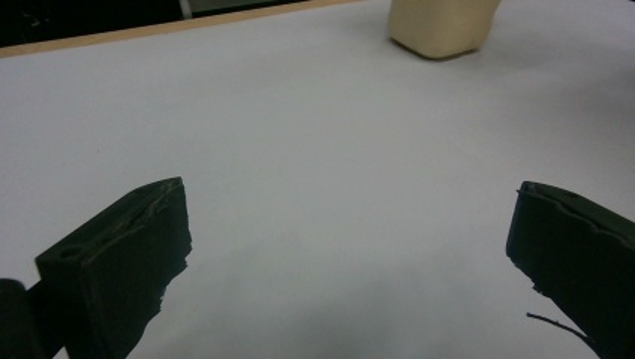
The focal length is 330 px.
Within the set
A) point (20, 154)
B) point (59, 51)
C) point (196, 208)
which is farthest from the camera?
point (59, 51)

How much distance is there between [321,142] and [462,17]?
0.605ft

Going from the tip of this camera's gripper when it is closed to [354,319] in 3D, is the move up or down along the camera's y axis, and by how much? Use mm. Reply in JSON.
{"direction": "down", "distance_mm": 53}

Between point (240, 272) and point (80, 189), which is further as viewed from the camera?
point (80, 189)

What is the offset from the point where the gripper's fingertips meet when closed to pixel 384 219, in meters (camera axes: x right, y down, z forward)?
(0.027, 0.014, 0.066)

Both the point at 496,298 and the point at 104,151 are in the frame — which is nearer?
the point at 496,298

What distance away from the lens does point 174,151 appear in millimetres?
219

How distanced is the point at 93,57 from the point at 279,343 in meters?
0.340

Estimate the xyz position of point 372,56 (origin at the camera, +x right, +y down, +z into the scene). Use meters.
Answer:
(0.055, -0.125, 0.327)

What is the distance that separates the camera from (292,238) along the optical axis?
6.69 inches

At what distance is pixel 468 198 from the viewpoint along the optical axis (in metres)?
0.190

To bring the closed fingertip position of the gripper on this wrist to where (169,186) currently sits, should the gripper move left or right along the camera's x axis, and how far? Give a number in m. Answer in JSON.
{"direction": "left", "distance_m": 0.047}

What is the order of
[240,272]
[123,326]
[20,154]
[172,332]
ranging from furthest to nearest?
[20,154] → [240,272] → [172,332] → [123,326]

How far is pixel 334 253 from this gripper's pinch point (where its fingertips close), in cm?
5.8

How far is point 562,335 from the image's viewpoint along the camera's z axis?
0.136 metres

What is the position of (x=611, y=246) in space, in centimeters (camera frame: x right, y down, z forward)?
(5.6, 1.3, 6.1)

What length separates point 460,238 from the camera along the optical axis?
170 mm

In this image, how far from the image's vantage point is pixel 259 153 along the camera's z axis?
0.717 feet

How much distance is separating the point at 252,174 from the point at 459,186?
0.127 meters

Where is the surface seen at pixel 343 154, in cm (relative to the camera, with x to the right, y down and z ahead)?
(1.7, -1.7, 21.7)

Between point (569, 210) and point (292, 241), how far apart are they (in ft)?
0.400

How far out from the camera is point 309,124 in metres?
0.242

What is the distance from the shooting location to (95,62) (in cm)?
31.6

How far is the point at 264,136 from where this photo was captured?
0.231 m

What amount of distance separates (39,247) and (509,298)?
9.13 inches

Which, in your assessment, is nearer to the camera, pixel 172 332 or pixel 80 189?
pixel 172 332

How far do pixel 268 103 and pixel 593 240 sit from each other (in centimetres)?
23.1
